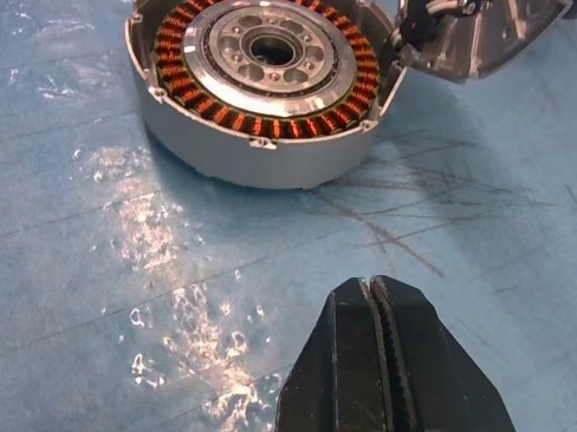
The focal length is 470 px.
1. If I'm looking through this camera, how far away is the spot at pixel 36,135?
About 17.4 centimetres.
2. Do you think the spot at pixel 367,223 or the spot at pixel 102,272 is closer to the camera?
The spot at pixel 102,272.
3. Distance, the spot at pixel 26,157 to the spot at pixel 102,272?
About 5.3 centimetres.
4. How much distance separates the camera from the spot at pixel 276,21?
About 18.2 centimetres.
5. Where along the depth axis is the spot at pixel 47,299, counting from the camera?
About 14.4 centimetres.
